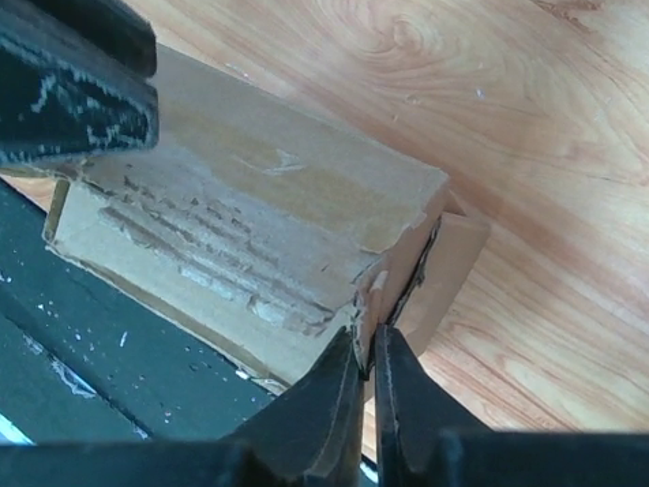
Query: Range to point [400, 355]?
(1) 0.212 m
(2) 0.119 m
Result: 2
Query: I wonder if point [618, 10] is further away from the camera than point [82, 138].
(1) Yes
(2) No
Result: 1
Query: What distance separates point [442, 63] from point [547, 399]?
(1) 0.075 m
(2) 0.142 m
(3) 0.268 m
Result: 2
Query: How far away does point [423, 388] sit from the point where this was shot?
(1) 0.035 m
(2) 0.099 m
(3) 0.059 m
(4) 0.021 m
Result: 2
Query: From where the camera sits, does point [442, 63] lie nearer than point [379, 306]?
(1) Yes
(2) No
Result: 2
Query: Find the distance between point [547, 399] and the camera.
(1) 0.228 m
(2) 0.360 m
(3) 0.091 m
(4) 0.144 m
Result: 1
